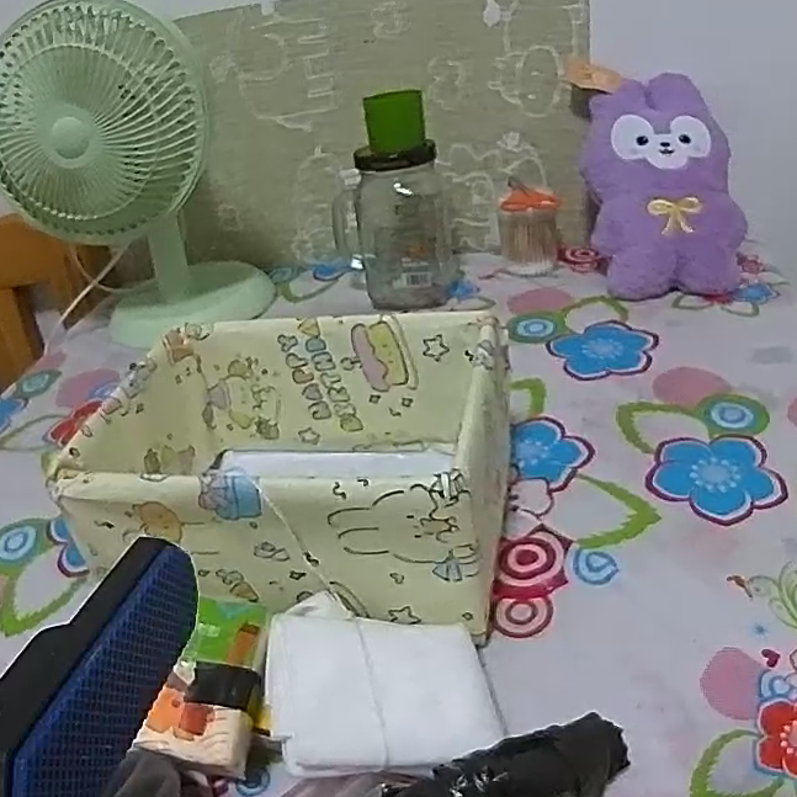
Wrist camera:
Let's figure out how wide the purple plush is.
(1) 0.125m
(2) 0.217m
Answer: (1)
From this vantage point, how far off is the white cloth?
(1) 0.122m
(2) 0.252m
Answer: (2)
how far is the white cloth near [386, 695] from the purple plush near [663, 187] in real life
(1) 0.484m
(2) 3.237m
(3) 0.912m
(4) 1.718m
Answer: (1)
